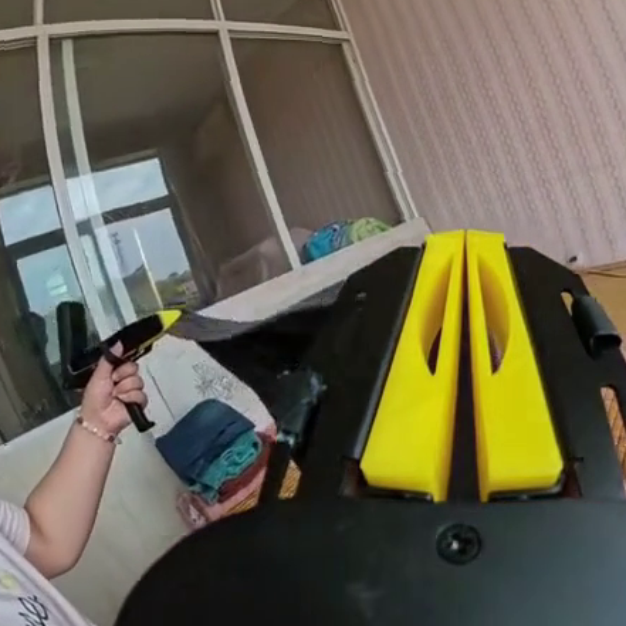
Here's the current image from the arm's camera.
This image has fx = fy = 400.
Operator: How far into the scene is the surface at (165, 219), counting from the camera, in m? Just the number.
Robot: 1.81
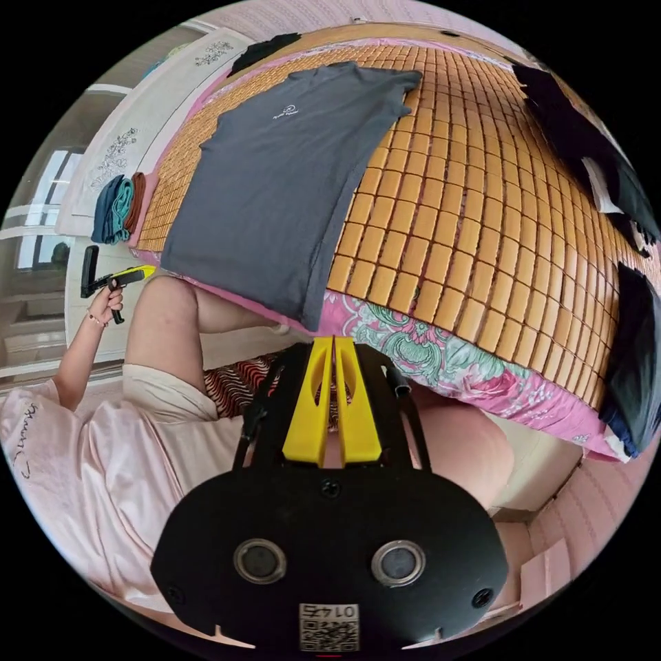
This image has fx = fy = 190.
Operator: How far into the scene is the surface at (334, 328), counting from the camera, in m? Just the number.
Robot: 0.23
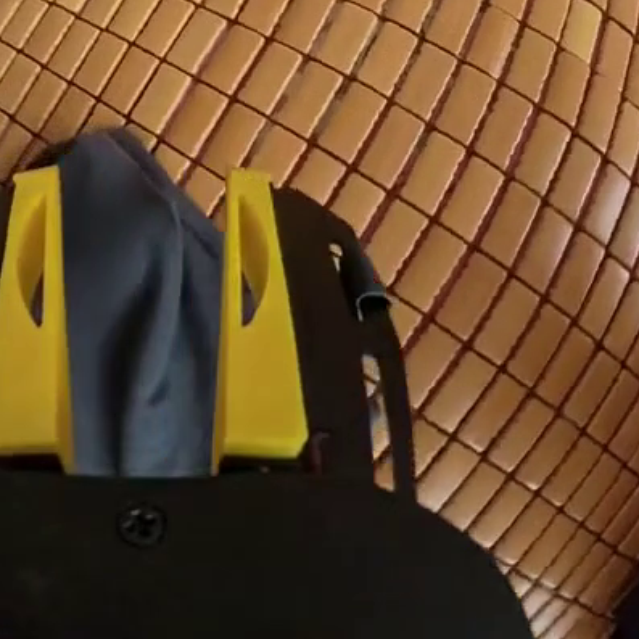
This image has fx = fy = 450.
Operator: How far into the scene is the surface at (424, 176), counting from the camera, in m? Just the number.
Robot: 0.22
